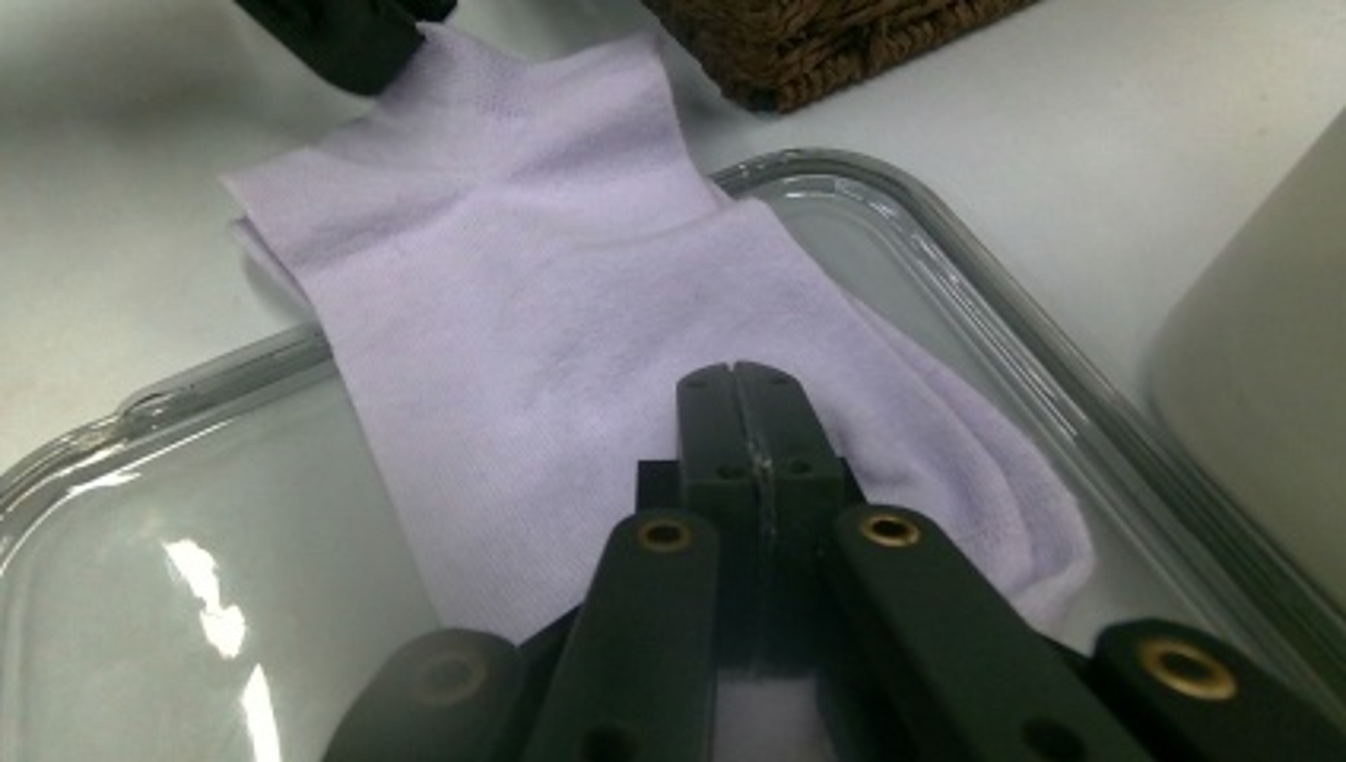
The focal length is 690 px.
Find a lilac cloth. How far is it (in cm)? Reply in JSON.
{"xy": [531, 271], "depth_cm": 13.2}
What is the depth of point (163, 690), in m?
0.11
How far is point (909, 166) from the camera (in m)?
0.16
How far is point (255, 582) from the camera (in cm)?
11.9
